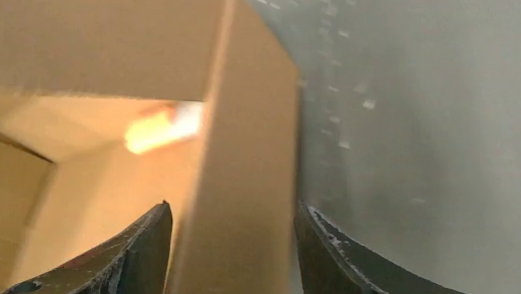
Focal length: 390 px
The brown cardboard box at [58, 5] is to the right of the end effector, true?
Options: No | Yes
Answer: No
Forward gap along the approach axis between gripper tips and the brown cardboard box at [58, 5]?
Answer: 1.6cm
